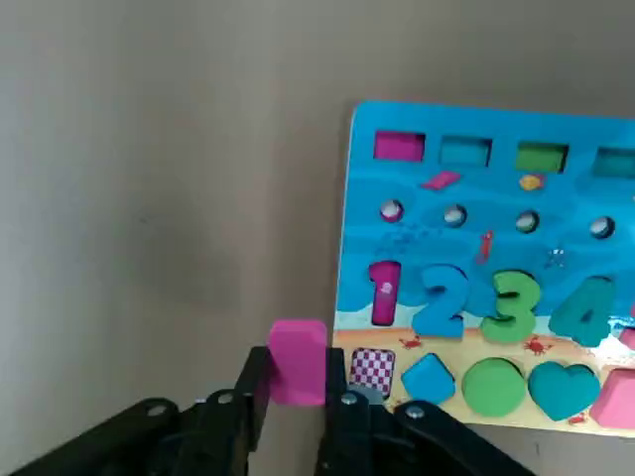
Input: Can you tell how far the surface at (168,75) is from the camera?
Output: 0.191 m
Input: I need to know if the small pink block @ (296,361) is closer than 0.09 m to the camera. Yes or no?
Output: no
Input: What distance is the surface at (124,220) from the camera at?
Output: 0.211 m
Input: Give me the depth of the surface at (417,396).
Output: 0.219 m
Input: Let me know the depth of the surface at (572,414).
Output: 0.217 m
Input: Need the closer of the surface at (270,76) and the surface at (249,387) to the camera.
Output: the surface at (249,387)
